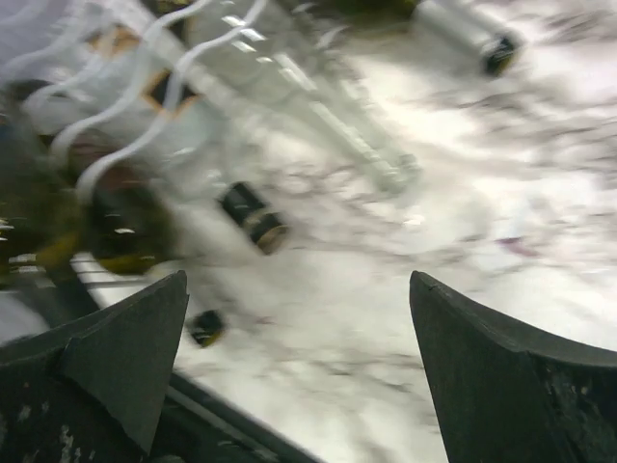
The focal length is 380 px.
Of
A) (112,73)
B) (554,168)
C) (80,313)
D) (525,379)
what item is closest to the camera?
(525,379)

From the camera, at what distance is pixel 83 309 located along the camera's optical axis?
0.19 m

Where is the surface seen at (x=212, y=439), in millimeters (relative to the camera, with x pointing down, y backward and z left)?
(171, -313, 83)

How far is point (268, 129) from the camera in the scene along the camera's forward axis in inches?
13.24

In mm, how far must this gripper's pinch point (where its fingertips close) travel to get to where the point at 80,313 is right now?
121

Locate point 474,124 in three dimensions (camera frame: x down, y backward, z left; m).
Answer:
(-0.083, -0.286, -0.125)

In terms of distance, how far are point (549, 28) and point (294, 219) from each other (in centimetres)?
24.2

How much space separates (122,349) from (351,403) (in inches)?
9.02

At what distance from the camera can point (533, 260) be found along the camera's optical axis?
26.4 centimetres

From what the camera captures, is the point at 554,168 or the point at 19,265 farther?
the point at 554,168

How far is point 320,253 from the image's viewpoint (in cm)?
31.0

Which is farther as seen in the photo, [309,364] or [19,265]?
[309,364]

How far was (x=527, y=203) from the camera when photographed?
269mm

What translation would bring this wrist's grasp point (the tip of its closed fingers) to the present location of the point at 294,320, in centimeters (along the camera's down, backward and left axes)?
(5.1, -16.1, 0.8)

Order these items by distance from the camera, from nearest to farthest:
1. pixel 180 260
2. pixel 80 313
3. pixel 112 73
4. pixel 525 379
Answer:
pixel 525 379
pixel 80 313
pixel 112 73
pixel 180 260

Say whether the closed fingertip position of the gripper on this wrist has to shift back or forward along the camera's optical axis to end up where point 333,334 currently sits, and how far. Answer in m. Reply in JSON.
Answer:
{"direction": "forward", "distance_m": 0.150}

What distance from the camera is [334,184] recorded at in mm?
313

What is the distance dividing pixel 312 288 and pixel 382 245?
0.07 metres

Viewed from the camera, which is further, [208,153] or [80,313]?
[208,153]

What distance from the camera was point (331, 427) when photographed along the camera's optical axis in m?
0.29

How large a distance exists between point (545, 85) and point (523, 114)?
0.03 m

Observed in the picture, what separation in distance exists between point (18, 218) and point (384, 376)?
0.26 m

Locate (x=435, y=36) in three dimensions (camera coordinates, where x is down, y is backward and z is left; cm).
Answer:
(-13.6, -25.8, -8.5)

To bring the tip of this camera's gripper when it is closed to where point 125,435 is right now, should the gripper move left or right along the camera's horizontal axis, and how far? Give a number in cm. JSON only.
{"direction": "left", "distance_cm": 4.4}

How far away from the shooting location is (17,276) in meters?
0.19

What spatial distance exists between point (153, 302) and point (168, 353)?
0.075ft

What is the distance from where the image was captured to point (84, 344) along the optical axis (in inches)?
3.28
